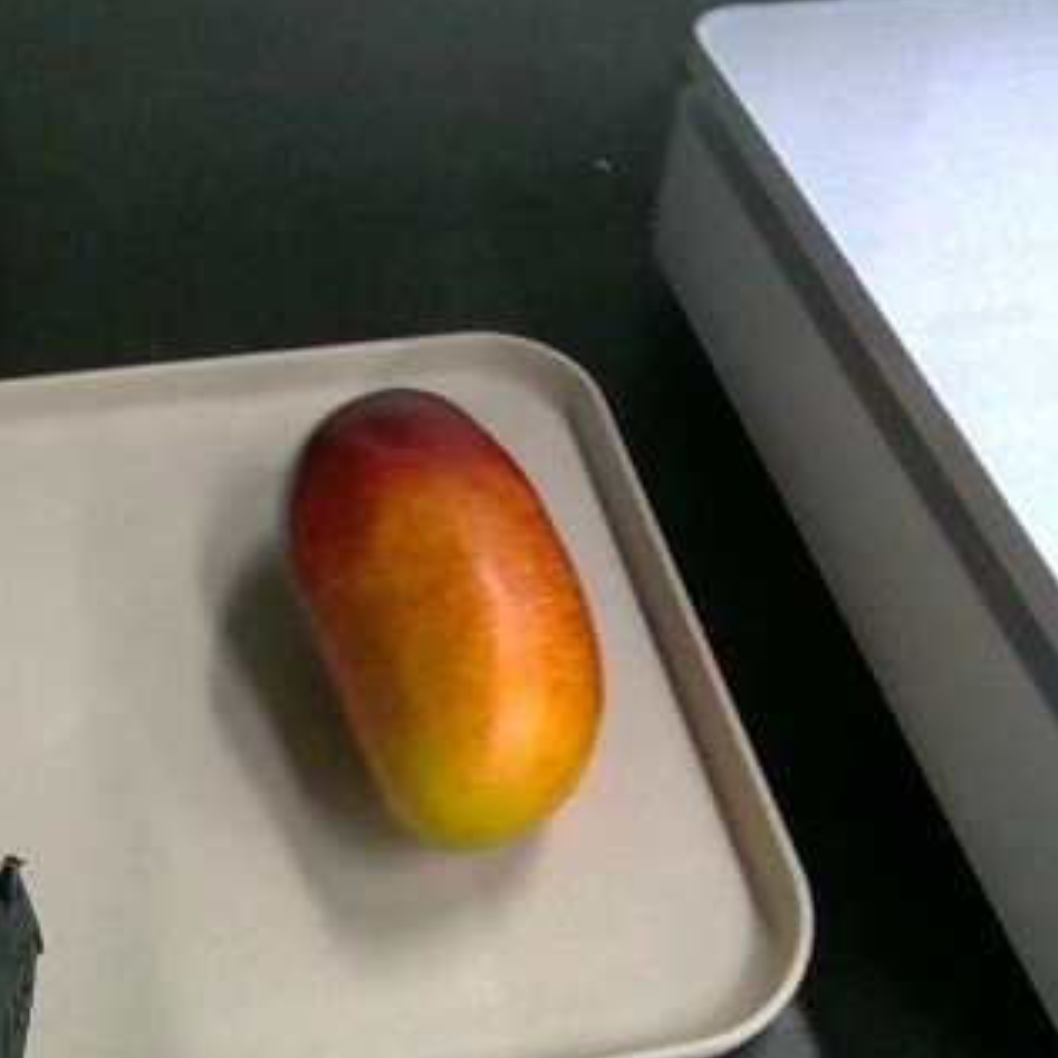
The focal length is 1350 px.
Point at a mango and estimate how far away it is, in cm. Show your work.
Location: (443, 604)
Endpoints: (326, 662), (570, 560)
Size in pixels = √((570 − 326)² + (662 − 560)²) = 264 px
Real size ≈ 5.6 cm
Distance = focal length × real size / size in pixels = 1350 × 5.6 / 264 = 28.6 cm
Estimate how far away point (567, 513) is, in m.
0.359
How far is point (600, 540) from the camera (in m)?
0.353
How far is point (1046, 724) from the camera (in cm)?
24.1
